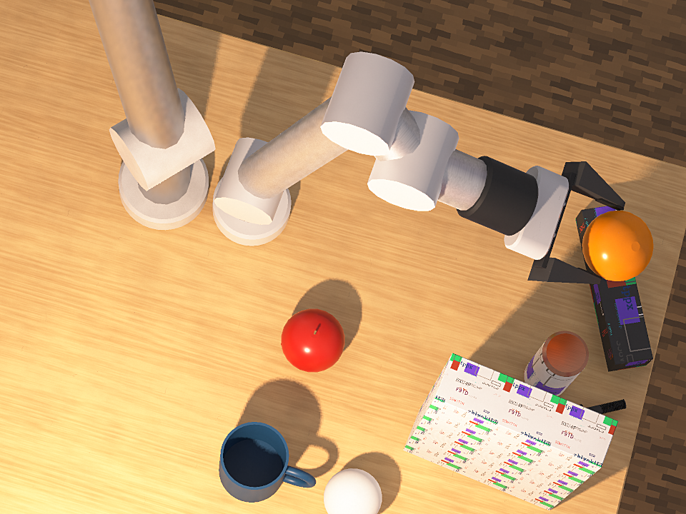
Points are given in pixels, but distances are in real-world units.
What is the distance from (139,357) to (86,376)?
0.066 m

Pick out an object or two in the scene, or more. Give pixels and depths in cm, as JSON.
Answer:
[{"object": "mug", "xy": [257, 463], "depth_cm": 228.2}, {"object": "ball", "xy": [352, 493], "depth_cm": 221.8}]

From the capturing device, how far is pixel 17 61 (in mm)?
2398

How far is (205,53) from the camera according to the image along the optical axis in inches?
95.27

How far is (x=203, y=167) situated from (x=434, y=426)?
44.6cm

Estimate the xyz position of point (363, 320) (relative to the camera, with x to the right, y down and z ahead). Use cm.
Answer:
(2.4, 7.6, 234.3)

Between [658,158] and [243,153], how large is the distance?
132.3 cm

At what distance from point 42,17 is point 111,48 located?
1.454 ft

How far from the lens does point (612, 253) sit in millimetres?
2021

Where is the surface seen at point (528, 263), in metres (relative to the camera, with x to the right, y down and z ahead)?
(0.224, 0.008, 2.378)

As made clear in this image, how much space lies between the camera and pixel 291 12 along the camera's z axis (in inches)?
134.27

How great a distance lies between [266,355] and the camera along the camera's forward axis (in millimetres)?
2322

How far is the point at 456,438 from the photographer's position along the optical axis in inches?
84.38

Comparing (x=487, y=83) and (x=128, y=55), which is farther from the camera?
(x=487, y=83)

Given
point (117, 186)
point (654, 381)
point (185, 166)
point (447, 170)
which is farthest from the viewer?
point (654, 381)

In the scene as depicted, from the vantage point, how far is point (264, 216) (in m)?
2.245

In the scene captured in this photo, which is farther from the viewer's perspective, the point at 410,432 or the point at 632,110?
the point at 632,110

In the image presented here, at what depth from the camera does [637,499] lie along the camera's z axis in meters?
3.224
